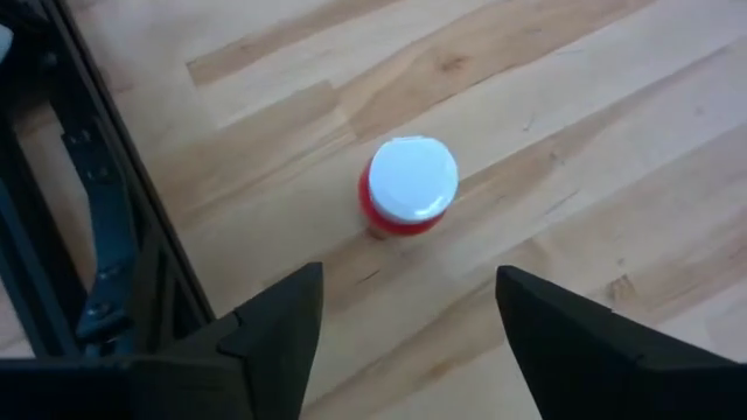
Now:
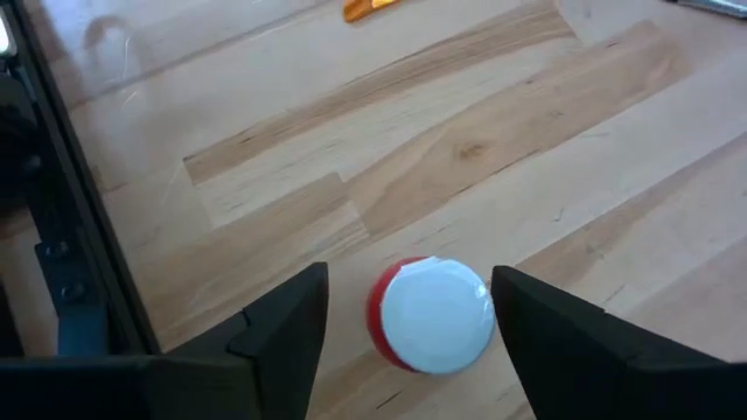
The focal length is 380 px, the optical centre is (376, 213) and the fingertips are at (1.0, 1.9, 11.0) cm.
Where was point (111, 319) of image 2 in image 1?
[134, 201]
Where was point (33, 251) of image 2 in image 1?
[60, 140]
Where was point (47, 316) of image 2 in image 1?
[76, 200]
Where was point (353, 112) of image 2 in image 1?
[343, 23]
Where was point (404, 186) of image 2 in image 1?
[389, 94]
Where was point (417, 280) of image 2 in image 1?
[402, 147]
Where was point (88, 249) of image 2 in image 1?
[107, 138]
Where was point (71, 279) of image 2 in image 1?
[96, 164]
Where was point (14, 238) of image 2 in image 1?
[38, 132]
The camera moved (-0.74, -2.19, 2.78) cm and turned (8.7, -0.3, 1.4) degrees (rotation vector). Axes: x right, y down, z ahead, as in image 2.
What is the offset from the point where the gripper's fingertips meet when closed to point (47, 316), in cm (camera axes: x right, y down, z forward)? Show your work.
Match in image 1: (76, 200)
Lens distortion: small
With the camera's turn undone = (76, 200) rotated by (-8.7, 0.3, -1.4) degrees = (77, 265)
Shift in y = 265 - 316 = -51 px
Pixels from centre = 265 - 213 = 52 px
Depth = (focal length · move down - pixels from centre · move ahead) / shift = (380 · (-2.19) - 52 · 2.78) / (-51) = (-832.2 - 144.56) / (-51) = -976.76 / (-51) = 19.2 cm
Right of the camera ≈ -16.9 cm
Down from the camera ≈ 5.3 cm
From the fingertips = (right, down, depth) - fingertips = (-16.9, 5.3, 19.2) - (1.0, 1.9, 11.0) = (-17.9, 3.4, 8.2) cm
Between the fingers? no
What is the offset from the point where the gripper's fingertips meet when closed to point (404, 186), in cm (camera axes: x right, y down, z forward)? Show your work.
Match in image 1: (389, 94)
Lens distortion: small
With the camera's turn undone = (389, 94) rotated by (-8.7, 0.3, -1.4) degrees = (388, 155)
Shift in y = 155 - 186 = -31 px
Pixels from centre = 155 - 213 = -58 px
Depth = (focal length · move down - pixels from centre · move ahead) / shift = (380 · (-2.19) - (-58) · 2.78) / (-31) = (-832.2 - (-161.24)) / (-31) = -670.96 / (-31) = 21.6 cm
Right of the camera = (x - centre x) · depth / focal length = (404 - 376) · 21.6 / 380 = 1.6 cm
Down from the camera = (y - centre y) · depth / focal length = (186 - 213) · 21.6 / 380 = -1.5 cm
From the fingertips = (right, down, depth) - fingertips = (1.6, -1.5, 21.6) - (1.0, 1.9, 11.0) = (0.6, -3.4, 10.6) cm
Between the fingers? no
